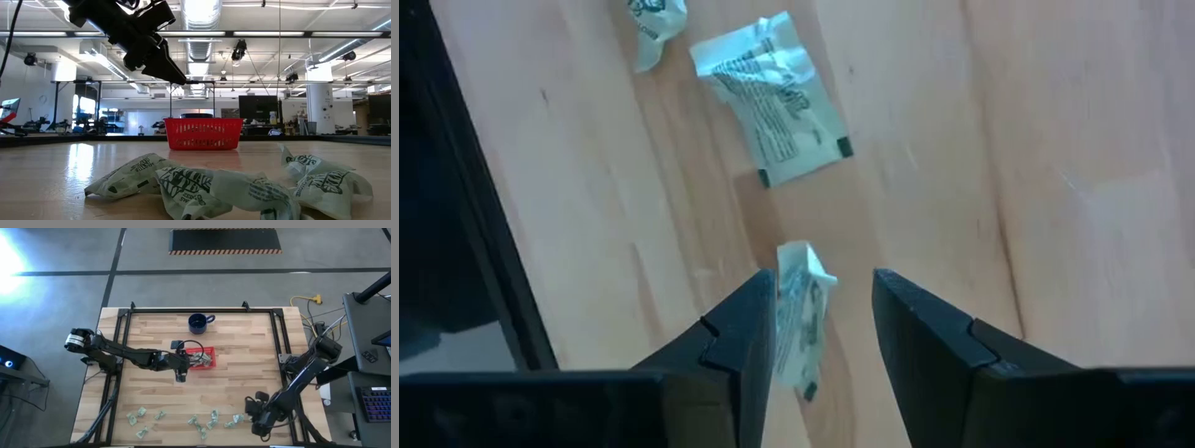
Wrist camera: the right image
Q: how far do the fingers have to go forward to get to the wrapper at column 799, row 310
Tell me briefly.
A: Roughly 2.4 centimetres ahead of the tips.
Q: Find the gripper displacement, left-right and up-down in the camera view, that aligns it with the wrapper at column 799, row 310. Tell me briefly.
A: The move is 0.9 centimetres left and 2.2 centimetres down.
